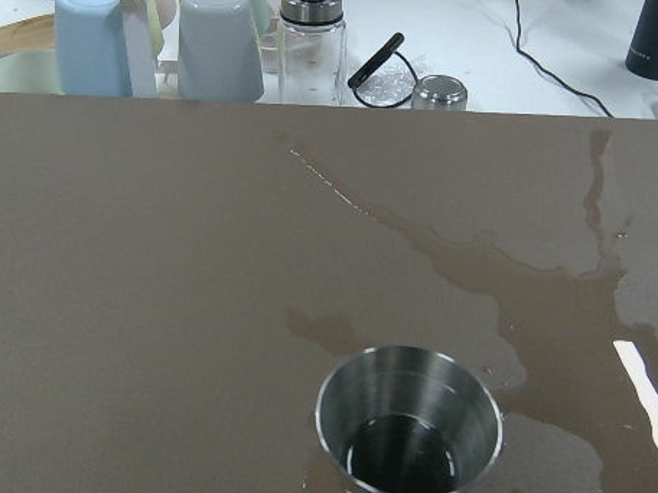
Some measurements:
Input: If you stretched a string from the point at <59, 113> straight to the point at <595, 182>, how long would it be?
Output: 39.2 centimeters.
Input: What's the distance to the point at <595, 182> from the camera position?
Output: 46.2 centimeters.
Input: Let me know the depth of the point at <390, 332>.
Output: 34.9 centimeters.
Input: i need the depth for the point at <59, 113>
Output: 50.5 centimeters.
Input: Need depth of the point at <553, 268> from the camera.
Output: 39.1 centimeters.
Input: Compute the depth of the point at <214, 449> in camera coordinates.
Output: 29.4 centimeters.
